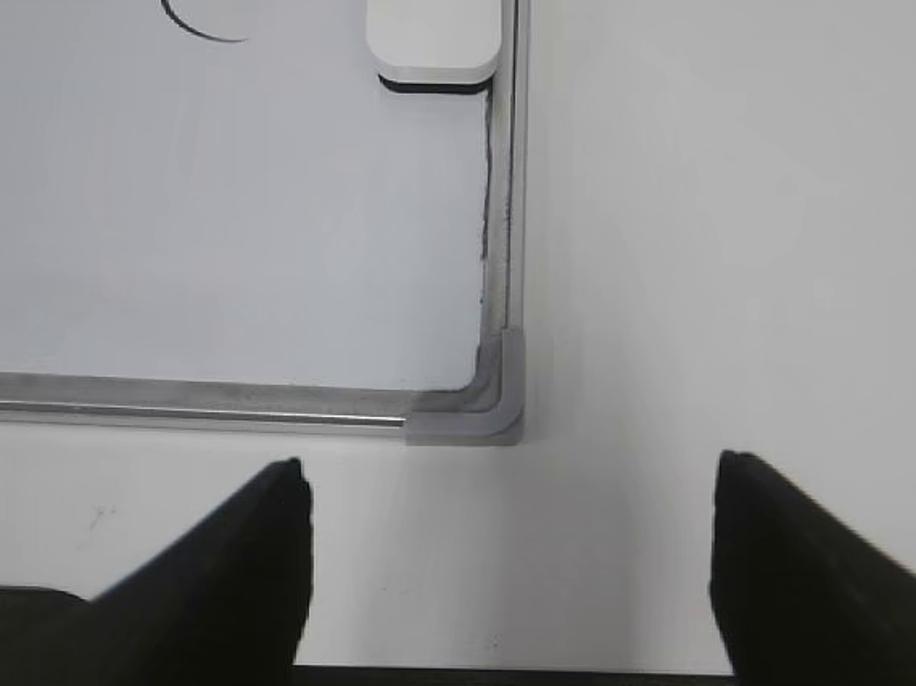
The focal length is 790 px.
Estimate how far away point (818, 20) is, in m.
0.41
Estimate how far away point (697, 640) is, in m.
0.29
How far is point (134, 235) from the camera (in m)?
0.34
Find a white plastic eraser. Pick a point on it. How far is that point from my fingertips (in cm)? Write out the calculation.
Where the fingertips would meet: at (511, 511), depth ≈ 12.1 cm
White plastic eraser: at (435, 37), depth ≈ 36.5 cm
Ahead = object depth − fingertip depth = 36.5 − 12.1 = 24.4 cm
Right of the fingertips ≈ -3.7 cm
Down from the fingertips ≈ -16.7 cm
Straight-line distance = √(ahead² + right² + down²) = √(24.4² + (-3.7)² + (-16.7)²) = 29.8 cm
